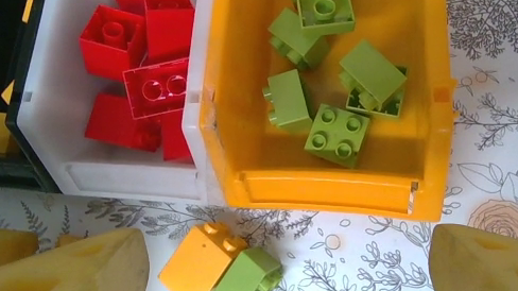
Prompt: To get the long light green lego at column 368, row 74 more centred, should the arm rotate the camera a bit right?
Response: yes

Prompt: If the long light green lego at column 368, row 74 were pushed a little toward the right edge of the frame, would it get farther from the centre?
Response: yes

